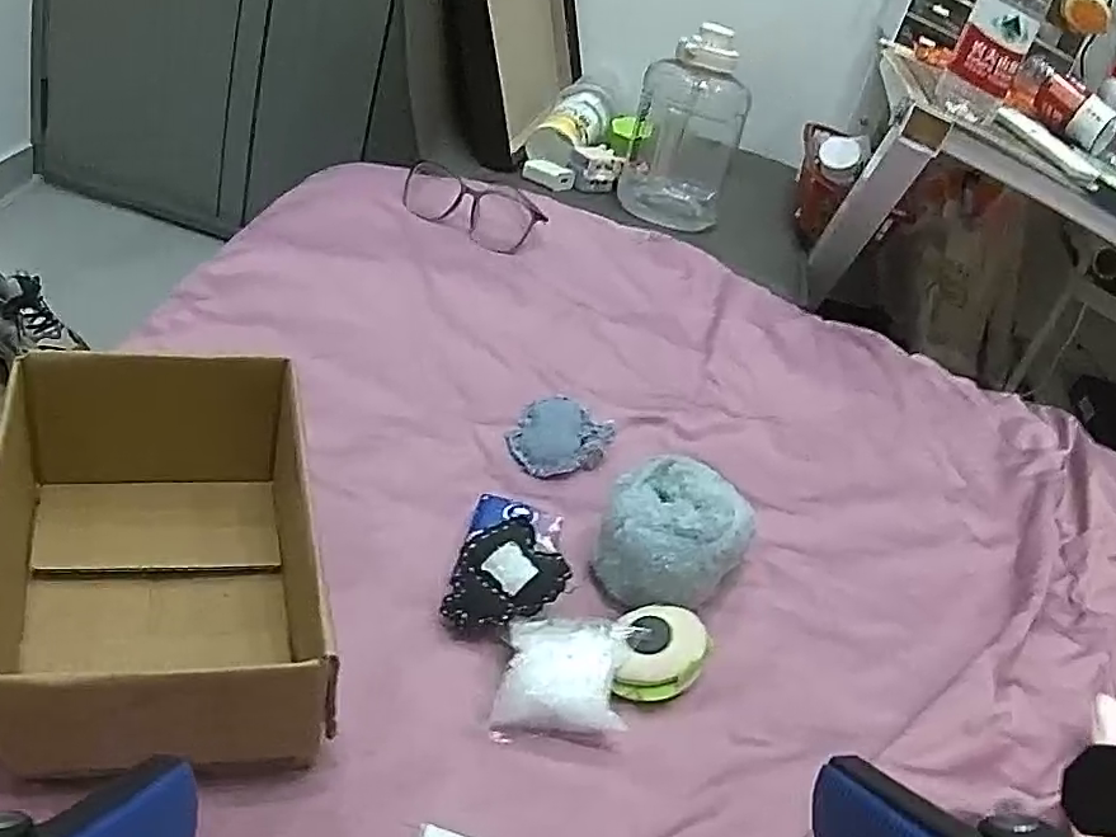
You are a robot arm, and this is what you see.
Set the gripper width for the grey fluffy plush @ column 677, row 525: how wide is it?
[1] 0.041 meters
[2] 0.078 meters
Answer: 2
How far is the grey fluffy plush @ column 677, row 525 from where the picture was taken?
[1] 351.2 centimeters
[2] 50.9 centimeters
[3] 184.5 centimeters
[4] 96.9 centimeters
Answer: 2
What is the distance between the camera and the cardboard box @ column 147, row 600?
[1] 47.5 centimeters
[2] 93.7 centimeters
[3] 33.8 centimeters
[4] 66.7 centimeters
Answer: 1
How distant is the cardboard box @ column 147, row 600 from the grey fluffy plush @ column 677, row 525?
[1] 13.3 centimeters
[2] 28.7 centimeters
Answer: 2
